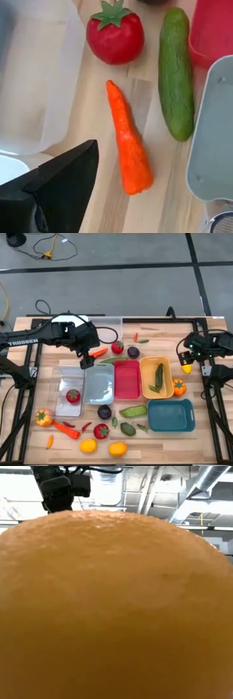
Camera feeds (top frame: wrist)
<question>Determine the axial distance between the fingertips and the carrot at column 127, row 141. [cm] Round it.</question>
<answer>14 cm</answer>
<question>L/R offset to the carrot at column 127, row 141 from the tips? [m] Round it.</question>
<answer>Left by 0.04 m</answer>
